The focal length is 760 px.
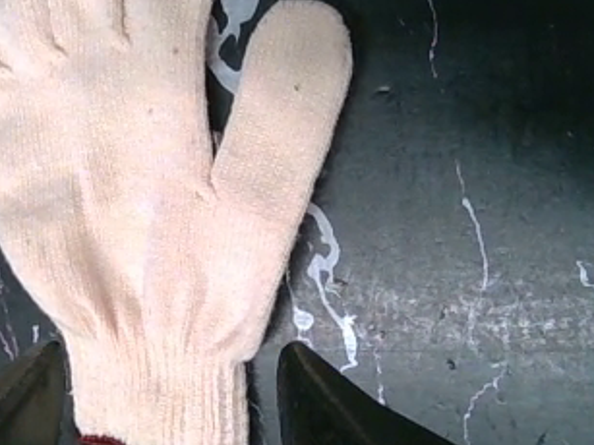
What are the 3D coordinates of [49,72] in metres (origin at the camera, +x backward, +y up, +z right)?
(-0.238, 0.048, -0.080)

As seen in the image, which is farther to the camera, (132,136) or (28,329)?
(28,329)

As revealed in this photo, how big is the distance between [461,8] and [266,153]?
0.206 feet

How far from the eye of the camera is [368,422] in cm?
10.1

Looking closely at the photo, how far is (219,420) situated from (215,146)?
9.2cm

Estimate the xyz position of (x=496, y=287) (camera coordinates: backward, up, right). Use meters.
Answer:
(-0.212, -0.018, 0.052)

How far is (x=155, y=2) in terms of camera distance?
217 millimetres

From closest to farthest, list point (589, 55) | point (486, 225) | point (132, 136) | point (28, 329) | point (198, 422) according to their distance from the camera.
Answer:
point (589, 55) → point (486, 225) → point (132, 136) → point (198, 422) → point (28, 329)

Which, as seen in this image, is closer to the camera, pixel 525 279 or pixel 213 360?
pixel 525 279

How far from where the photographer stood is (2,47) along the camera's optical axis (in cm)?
24.3

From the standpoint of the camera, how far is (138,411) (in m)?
0.262

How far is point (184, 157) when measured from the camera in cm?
22.8

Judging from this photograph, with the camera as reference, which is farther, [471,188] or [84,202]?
[84,202]

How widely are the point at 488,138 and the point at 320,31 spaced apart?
5.1 centimetres

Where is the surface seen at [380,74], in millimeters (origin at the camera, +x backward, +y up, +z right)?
(-207, 39, 21)

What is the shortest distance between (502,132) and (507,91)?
0.010 meters

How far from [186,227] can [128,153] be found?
0.097 feet

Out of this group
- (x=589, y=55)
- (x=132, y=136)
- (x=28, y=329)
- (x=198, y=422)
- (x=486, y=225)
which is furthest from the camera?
(x=28, y=329)

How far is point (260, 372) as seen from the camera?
0.819 feet

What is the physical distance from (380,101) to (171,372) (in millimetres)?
113

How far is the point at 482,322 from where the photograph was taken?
21.6 cm

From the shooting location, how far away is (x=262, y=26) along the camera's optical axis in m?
0.211

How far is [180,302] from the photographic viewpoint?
24.2 centimetres
